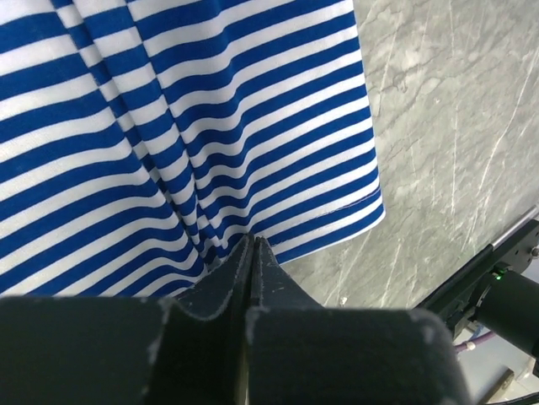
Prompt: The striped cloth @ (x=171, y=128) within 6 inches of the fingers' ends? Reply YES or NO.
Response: YES.

